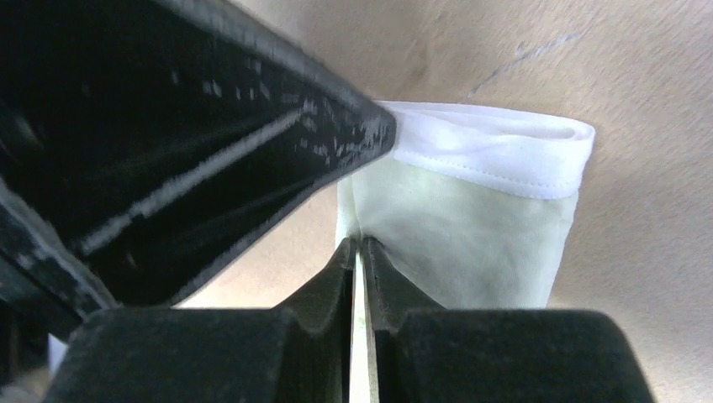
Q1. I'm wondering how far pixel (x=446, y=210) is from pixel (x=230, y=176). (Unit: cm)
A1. roughly 7.4 centimetres

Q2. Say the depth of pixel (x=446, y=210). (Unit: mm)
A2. Depth: 123 millimetres.

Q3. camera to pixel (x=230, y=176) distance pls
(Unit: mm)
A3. Its depth is about 73 millimetres.

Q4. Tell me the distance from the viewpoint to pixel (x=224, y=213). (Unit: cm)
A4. The depth is 7.7 centimetres.

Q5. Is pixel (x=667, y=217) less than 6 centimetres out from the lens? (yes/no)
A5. no

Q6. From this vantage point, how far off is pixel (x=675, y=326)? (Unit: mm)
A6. Pixel (x=675, y=326) sits about 113 millimetres away.

